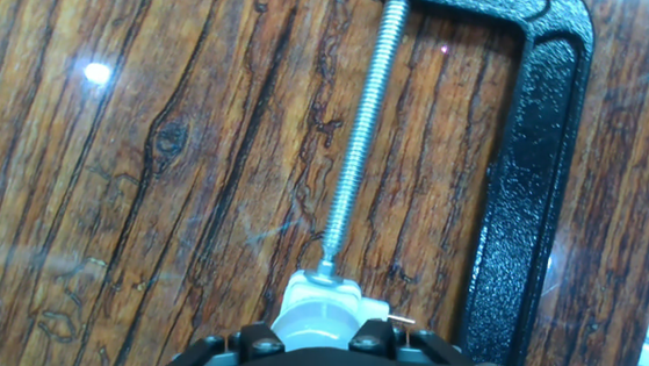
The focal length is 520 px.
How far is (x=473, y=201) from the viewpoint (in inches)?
12.96

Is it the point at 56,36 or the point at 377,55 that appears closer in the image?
the point at 377,55

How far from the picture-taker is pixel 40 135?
1.133 ft

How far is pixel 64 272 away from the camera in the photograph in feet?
1.125

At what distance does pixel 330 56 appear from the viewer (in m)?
0.337

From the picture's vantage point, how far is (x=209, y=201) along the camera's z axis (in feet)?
1.111

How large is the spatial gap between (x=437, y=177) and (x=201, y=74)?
0.542 feet

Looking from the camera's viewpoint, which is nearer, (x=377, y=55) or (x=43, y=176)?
(x=377, y=55)

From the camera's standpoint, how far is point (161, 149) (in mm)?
341

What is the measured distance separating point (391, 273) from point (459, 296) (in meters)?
0.044

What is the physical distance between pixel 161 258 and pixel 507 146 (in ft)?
0.746

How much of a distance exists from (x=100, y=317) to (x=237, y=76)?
0.587ft

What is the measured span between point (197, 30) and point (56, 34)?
9.4 cm

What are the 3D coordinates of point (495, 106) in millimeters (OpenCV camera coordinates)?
(107, -48, 330)

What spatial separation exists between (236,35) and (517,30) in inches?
6.93

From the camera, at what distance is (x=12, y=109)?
13.66 inches

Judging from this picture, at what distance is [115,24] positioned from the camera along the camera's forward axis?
1.133ft

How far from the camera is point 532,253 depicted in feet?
1.024

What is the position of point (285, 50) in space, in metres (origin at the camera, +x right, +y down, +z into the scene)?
(-0.025, -0.085, 0.339)

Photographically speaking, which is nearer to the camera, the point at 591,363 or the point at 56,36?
the point at 591,363

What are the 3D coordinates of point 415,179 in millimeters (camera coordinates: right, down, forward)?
(58, -2, 332)
